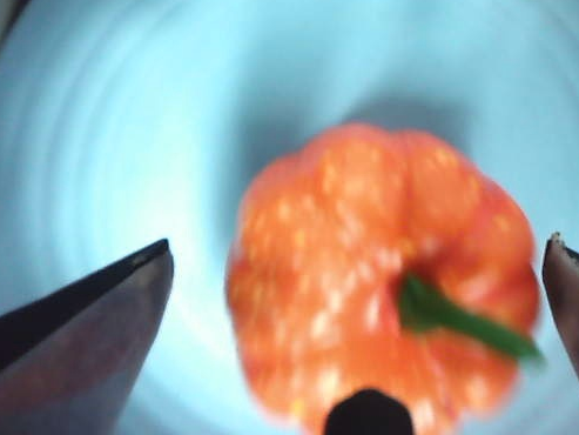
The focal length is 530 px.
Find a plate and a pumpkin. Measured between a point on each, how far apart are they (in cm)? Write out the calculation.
Plate: pixel (327, 12), depth ≈ 16.5 cm
Pumpkin: pixel (379, 270), depth ≈ 11.3 cm
Gap in the image plane ≈ 7.1 cm
Depth gap = 16.5 − 11.3 = 5.2 cm
Total distance = √(gap in the image plane² + depth gap²) = √(7.1² + 5.2²) = 8.8 cm
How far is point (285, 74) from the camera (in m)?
0.17
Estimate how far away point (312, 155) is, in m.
0.12
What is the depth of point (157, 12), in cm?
15.7
